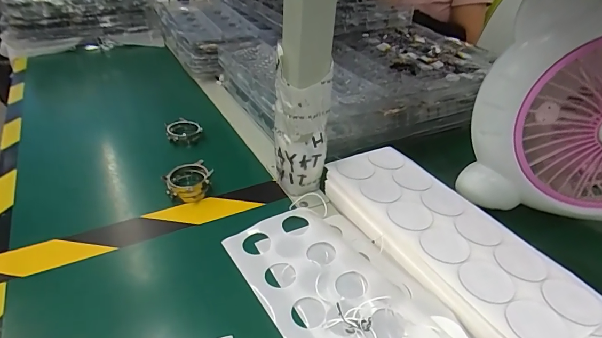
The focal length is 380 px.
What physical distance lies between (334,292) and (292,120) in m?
0.176

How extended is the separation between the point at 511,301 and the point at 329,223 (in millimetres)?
186

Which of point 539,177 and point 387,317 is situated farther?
point 539,177

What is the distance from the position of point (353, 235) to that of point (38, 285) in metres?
0.303

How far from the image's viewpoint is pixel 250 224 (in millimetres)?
415

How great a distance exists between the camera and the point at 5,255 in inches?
14.04

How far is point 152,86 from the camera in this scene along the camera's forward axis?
2.910 ft

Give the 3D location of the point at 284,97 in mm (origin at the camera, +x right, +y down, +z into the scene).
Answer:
(-18, -75, 403)

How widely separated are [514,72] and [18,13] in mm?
883

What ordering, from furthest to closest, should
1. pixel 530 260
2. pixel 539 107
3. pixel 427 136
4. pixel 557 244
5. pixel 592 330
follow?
pixel 427 136
pixel 557 244
pixel 539 107
pixel 530 260
pixel 592 330

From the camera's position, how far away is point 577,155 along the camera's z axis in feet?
1.319

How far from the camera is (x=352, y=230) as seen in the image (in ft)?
1.348

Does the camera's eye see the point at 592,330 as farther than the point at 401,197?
No

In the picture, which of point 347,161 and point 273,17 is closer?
point 347,161

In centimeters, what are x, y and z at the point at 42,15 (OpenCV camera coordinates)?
(-51.4, -30.5, 76.2)

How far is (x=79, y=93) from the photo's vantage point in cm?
88.4

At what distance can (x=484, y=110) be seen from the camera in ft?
1.386

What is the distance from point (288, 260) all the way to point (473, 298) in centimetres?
16.5

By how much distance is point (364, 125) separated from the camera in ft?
1.732

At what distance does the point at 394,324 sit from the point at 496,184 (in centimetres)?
22.7

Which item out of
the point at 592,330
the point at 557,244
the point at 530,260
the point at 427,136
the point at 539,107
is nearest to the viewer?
the point at 592,330

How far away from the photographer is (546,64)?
38.1 centimetres

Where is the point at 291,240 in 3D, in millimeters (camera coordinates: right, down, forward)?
(-10, 73, 395)
